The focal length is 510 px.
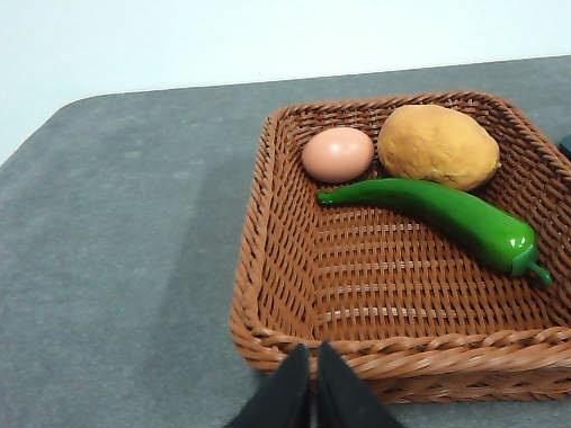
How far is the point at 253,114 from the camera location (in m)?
0.609

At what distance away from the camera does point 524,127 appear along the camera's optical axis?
0.356 metres

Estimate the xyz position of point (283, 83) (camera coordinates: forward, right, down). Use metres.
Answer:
(0.700, -0.003, -0.176)

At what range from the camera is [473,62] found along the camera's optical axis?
0.706m

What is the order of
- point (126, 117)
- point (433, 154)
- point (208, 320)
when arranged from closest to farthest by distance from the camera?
point (208, 320) < point (433, 154) < point (126, 117)

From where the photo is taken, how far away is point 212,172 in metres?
0.480

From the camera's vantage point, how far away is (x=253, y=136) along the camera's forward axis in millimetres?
545

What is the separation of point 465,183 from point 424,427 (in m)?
0.186

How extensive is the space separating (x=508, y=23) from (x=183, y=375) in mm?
637

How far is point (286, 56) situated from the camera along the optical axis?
0.697 meters

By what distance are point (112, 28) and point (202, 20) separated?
0.375ft

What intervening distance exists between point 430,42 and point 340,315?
0.524m

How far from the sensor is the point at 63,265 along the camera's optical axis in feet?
1.213

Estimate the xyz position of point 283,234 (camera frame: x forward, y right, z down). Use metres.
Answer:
(0.298, -0.001, 0.012)

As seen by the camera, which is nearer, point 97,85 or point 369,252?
point 369,252

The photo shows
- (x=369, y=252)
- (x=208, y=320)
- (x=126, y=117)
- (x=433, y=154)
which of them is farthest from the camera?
(x=126, y=117)

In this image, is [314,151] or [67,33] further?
[67,33]

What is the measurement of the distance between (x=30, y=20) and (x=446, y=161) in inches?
22.55

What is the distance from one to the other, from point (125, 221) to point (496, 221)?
279mm

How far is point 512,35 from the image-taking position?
68.8cm

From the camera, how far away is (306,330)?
0.890ft

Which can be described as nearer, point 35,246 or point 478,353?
point 478,353

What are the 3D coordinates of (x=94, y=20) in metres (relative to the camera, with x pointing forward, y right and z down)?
(0.672, -0.240, -0.242)
